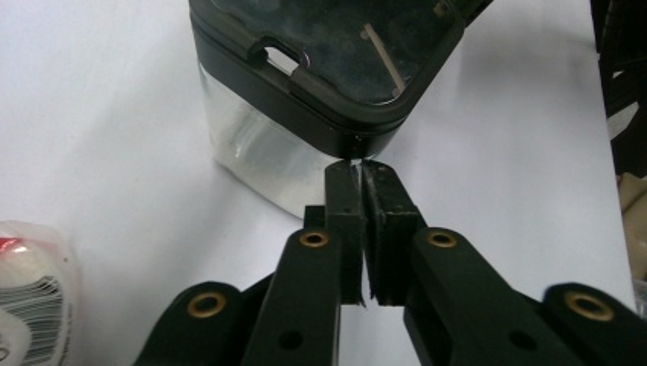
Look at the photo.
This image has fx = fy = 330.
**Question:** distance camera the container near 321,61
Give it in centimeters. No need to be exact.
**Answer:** around 10 centimeters

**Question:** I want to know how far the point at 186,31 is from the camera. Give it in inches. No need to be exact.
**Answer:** around 8 inches

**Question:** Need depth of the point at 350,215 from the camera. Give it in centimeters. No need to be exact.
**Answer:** around 8 centimeters

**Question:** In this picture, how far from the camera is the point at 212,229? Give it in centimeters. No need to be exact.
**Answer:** around 15 centimeters

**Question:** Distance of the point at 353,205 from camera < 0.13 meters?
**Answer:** yes

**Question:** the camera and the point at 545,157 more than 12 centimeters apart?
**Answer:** yes

